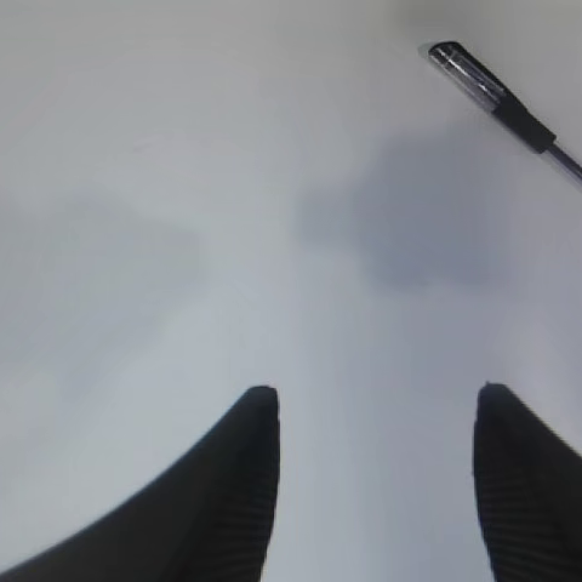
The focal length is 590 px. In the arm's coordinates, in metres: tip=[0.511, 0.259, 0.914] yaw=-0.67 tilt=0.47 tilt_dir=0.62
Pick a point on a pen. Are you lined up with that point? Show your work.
Pen: pixel (448, 55)
Where the gripper would land: (327, 370)
Offset right in the image ≈ 0.051 m
Offset up in the image ≈ 0.140 m
Image right, in the arm's axes = (cos(yaw), sin(yaw)) = (cos(-0.67), sin(-0.67)) = (0.784, -0.621)
Image up, in the arm's axes = (-sin(yaw), cos(yaw)) = (0.621, 0.784)
Move = offset right * image right + offset up * image up = 0.051 * (0.784, -0.621) + 0.140 * (0.621, 0.784) = (0.127, 0.078) m
Target = tip + move = (0.511, 0.259) + (0.127, 0.078) = (0.638, 0.337) m
Length of the move = sqrt(0.127^2 + 0.078^2) = 0.149 m
Lined up (within 0.02 m)? 0.149 >= 0.02, so no
